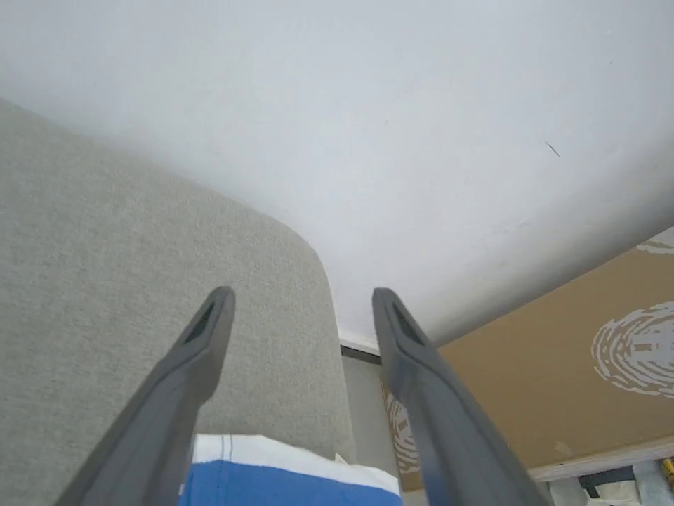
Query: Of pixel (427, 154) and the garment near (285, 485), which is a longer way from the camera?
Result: pixel (427, 154)
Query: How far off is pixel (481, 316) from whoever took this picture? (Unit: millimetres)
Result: around 644 mm
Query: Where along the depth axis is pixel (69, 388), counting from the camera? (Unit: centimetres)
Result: around 16.9 cm
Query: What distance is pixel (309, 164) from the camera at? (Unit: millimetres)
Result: around 409 mm
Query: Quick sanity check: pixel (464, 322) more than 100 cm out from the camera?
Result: nope
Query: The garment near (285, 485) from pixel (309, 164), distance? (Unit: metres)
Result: around 0.324 m
